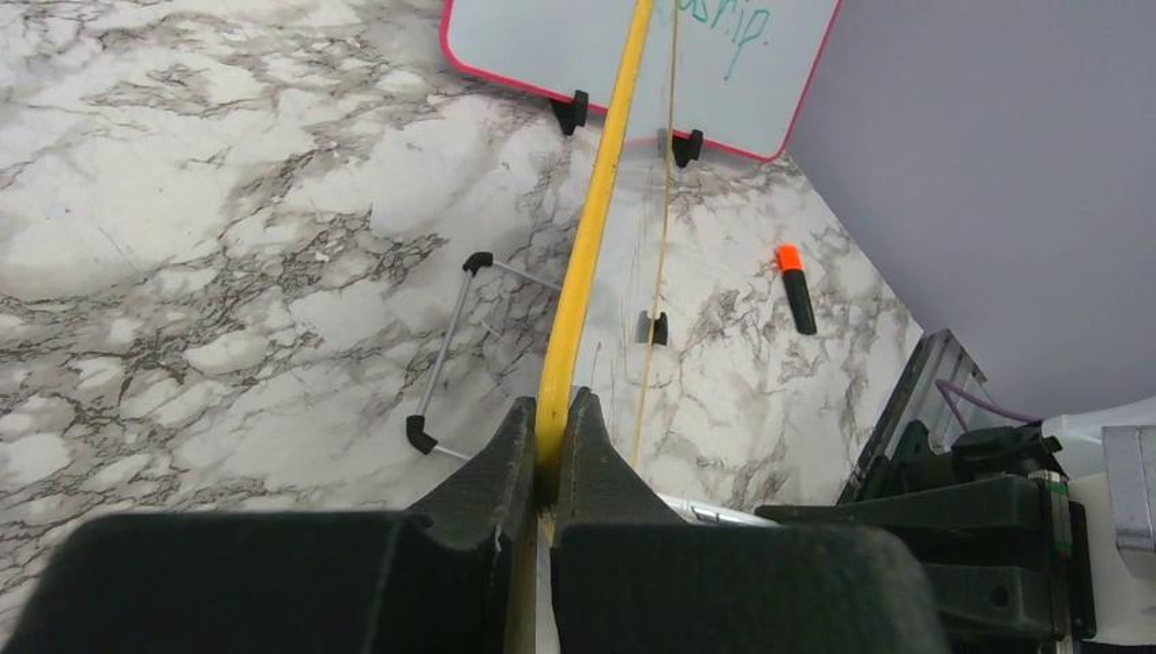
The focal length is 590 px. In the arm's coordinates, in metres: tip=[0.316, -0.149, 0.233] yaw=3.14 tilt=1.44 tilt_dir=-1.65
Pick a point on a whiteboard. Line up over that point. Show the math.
Whiteboard: pixel (536, 44)
Where the gripper would land: (360, 559)
Error right in the image ≈ 0.056 m
Error up in the image ≈ 0.416 m
Image right, in the arm's axes = (cos(yaw), sin(yaw)) = (cos(3.14), sin(3.14)) = (-1.000, 0.002)
Image up, in the arm's axes = (-sin(yaw), cos(yaw)) = (-0.002, -1.000)
Move = error right × image right + error up × image up = 0.056 × (-1.000, 0.002) + 0.416 × (-0.002, -1.000) = (-0.057, -0.416) m
Target = tip + move = (0.316, -0.149) + (-0.057, -0.416) = (0.259, -0.565) m
Distance to move = √((-0.057)² + (-0.416)²) = 0.420 m
Lined up already (within 0.02 m)? 0.420 ≥ 0.02, so no
